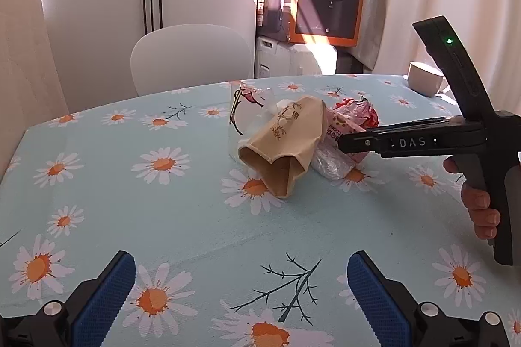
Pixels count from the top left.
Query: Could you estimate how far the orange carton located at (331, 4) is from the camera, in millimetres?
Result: around 928 mm
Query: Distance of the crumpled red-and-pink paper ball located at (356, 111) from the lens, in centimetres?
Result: around 29.8 cm
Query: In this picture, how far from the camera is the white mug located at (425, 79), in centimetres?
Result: around 49.5 cm
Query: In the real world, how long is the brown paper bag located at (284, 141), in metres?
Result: around 0.078 m
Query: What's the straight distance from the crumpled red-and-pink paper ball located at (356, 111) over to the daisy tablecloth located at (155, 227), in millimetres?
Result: around 265 mm
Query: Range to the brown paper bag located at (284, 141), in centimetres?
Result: around 20.9 cm
